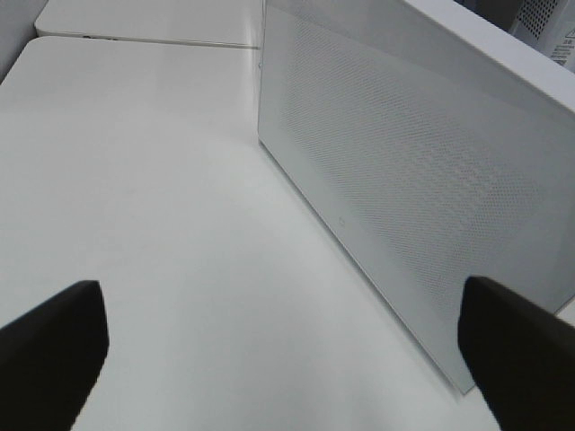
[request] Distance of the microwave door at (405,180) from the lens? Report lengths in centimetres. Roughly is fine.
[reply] 32 centimetres
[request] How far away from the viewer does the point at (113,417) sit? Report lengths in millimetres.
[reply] 327 millimetres
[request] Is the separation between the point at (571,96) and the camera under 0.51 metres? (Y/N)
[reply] Y
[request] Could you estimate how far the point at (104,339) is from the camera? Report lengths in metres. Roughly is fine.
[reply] 0.12 metres
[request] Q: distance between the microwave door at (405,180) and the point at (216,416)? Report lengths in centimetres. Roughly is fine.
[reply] 22 centimetres
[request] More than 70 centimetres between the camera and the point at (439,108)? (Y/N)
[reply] N
